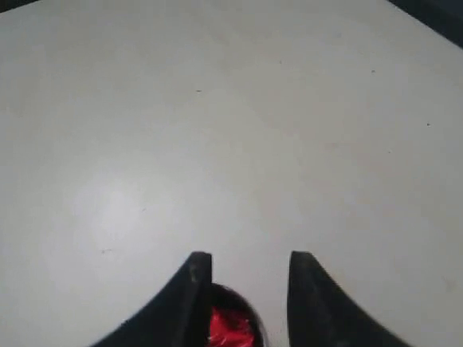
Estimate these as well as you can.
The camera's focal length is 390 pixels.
[request] How far is the cup @ <259, 344> from the fingertips, broken down into sideways, up-down and forward-back?
a. right: 0.004 m, then up: 0.063 m, then forward: 0.040 m
b. right: 0.004 m, then down: 0.063 m, then forward: 0.040 m
[reply] b
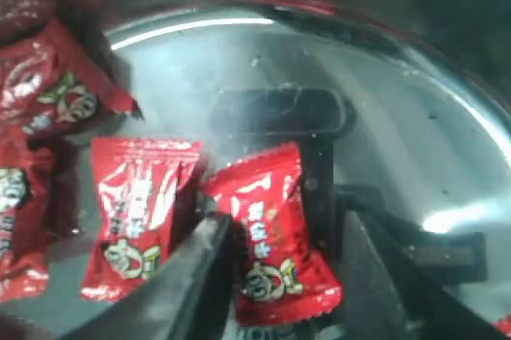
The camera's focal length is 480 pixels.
[request] How far is the steel bowl @ <469, 80> from the fingertips, broken down into sideways, up-down and forward-back?
a. left: 0.047 m, then down: 0.037 m, then forward: 0.020 m
b. left: 0.047 m, then up: 0.037 m, then forward: 0.020 m
c. right: 0.047 m, then up: 0.037 m, then forward: 0.020 m
d. right: 0.047 m, then down: 0.037 m, then forward: 0.020 m
[reply] c
